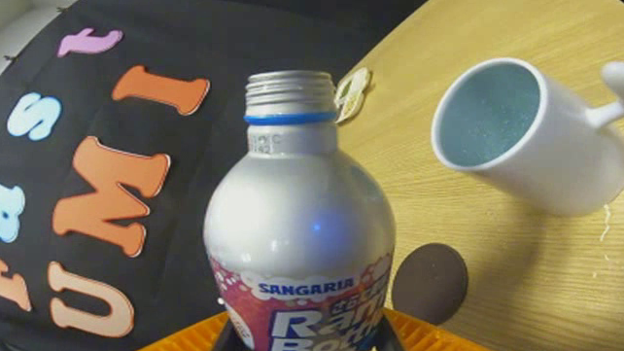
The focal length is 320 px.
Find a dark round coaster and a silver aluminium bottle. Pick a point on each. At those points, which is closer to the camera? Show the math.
Dark round coaster: at (431, 283), depth ≈ 18.5 cm
Silver aluminium bottle: at (299, 229), depth ≈ 8.0 cm
Comparison: 8.0 < 18.5
Closer: silver aluminium bottle
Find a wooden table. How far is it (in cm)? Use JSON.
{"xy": [542, 307], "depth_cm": 10.4}
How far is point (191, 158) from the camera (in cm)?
69.2
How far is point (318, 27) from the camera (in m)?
0.630
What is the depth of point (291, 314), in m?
0.090
